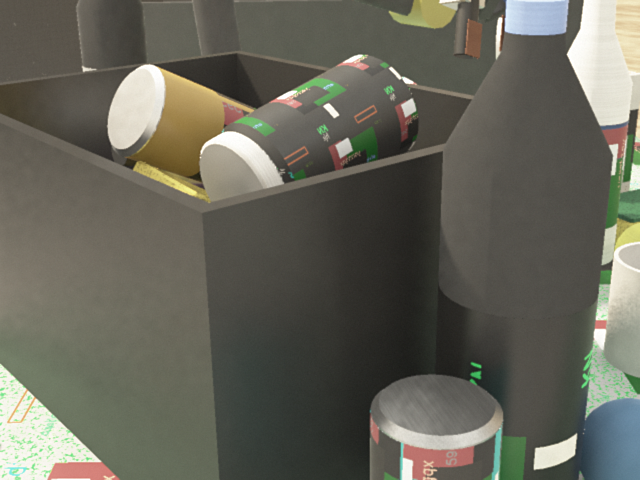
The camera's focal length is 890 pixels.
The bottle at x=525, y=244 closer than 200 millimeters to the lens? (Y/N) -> N
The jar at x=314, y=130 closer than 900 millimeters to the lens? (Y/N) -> Y
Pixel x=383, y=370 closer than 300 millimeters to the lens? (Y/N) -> N
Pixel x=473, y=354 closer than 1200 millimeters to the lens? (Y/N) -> Y
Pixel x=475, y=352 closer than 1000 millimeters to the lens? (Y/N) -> Y
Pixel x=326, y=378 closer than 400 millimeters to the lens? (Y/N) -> N
